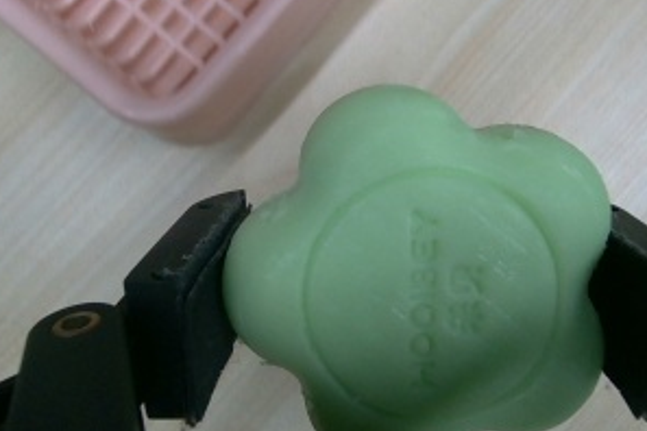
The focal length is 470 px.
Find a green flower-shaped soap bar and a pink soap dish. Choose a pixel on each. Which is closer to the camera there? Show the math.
Green flower-shaped soap bar: at (408, 268), depth ≈ 7.1 cm
Pink soap dish: at (171, 14), depth ≈ 15.1 cm
Comparison: 7.1 < 15.1
Answer: green flower-shaped soap bar
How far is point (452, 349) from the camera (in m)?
0.07
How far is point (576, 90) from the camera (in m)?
0.17
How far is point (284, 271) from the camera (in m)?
0.07
